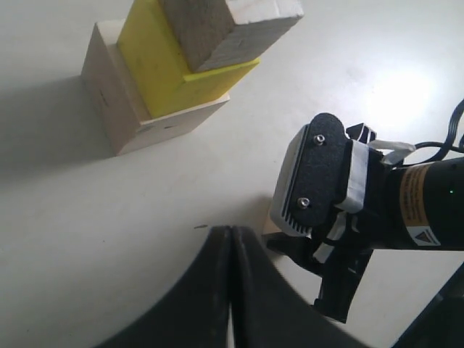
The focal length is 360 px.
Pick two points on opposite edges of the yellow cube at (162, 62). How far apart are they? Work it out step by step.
True span ≈ 8.0 cm
Opposite edges: (119, 37), (220, 96)
Apparent span = √((220 − 119)² + (96 − 37)²) = 117 px
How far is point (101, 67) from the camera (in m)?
0.27
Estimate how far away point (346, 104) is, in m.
0.48
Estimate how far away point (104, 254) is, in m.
0.28
